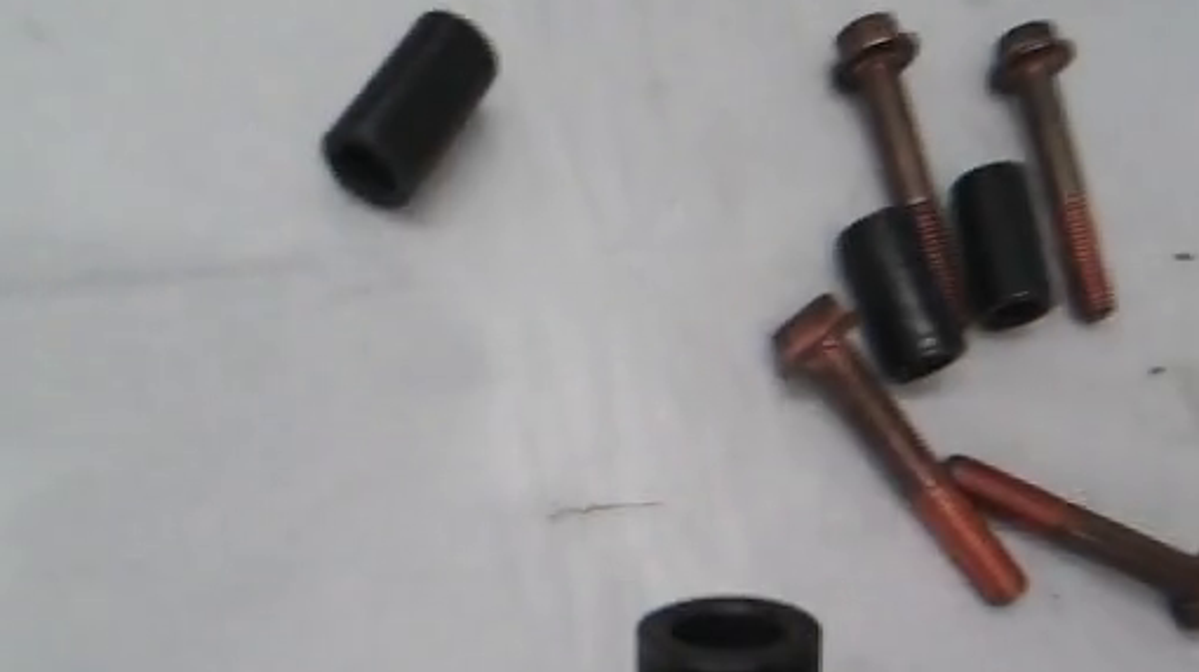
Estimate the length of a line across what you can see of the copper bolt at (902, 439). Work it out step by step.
Real span ~ 6.8 cm
Endpoints: (794, 318), (1022, 572)
Span in pixels = sqrt((1022 - 794)**2 + (572 - 318)**2) = 341 px
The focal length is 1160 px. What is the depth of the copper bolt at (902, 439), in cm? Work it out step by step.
Distance from the camera = focal length * real span / span in pixels = 1160 * 6.8 / 341 = 23.1 cm
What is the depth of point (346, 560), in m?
0.18
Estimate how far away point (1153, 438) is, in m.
0.27
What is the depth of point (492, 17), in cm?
23.1
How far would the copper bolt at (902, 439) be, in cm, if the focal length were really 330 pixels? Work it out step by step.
Distance from the camera = focal length * real span / span in pixels = 330 * 6.8 / 341 = 6.6 cm
